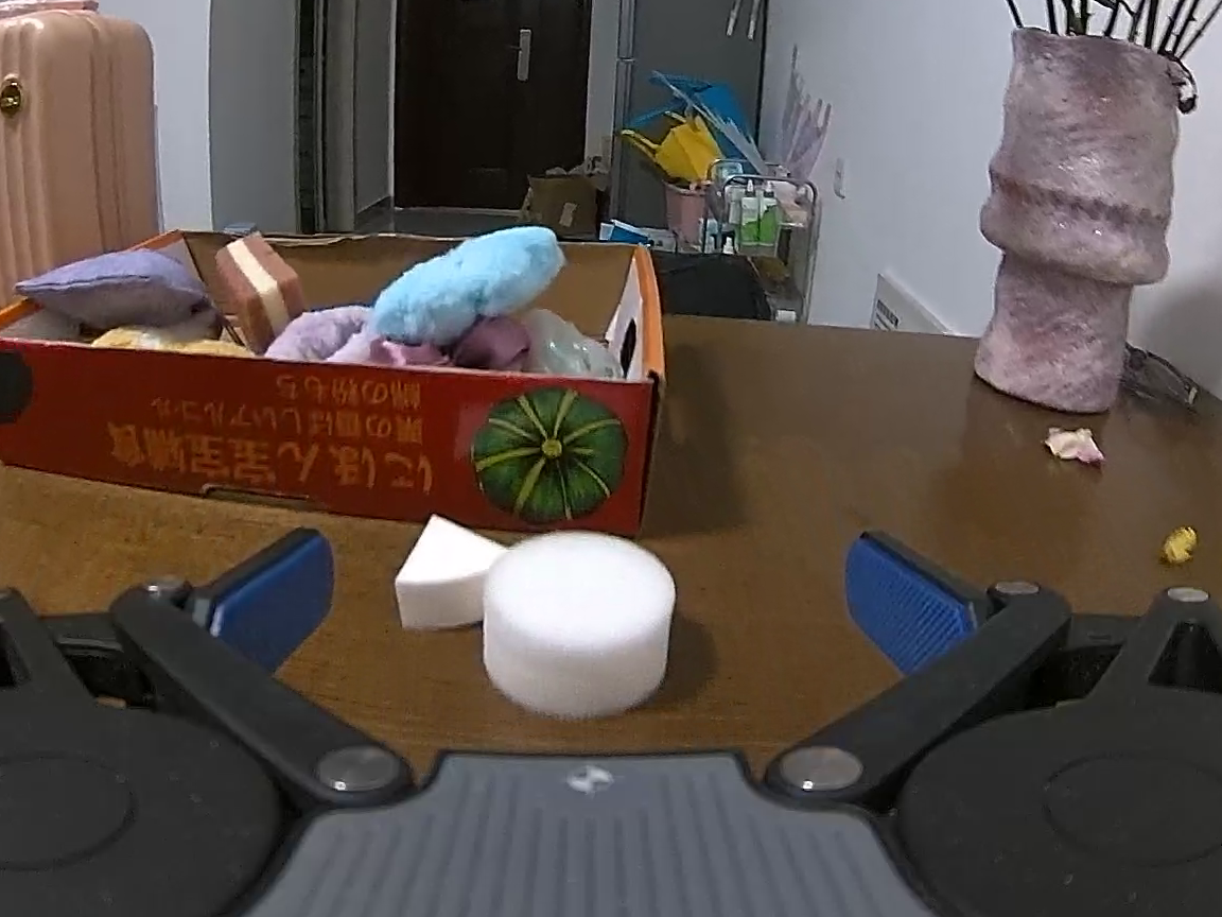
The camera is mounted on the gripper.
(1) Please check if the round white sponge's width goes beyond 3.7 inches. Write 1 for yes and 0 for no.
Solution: 0
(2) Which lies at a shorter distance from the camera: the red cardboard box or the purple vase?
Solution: the red cardboard box
